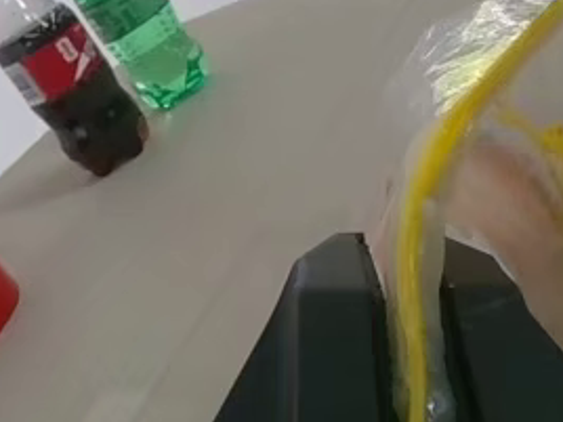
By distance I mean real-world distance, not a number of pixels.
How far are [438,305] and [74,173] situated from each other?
0.586m

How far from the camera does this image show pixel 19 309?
47.5 centimetres

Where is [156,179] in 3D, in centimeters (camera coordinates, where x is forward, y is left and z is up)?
(52.2, 7.8, 2.0)

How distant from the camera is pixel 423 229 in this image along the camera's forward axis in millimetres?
79

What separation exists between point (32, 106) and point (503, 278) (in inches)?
20.44

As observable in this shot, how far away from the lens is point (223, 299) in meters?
0.351

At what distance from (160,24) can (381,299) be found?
54.7 centimetres

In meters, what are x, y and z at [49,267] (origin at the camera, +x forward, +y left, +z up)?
(0.498, 0.139, -0.034)

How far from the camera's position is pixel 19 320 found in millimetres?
463

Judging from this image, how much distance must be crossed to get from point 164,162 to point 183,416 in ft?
0.872

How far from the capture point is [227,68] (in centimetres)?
63.7

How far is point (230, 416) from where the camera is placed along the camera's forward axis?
2.63 inches

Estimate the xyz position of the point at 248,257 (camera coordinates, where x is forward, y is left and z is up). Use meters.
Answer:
(0.369, 0.014, -0.021)

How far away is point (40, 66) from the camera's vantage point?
1.750 feet

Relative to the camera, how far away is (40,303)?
1.528 ft

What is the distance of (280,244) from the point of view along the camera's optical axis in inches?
14.24
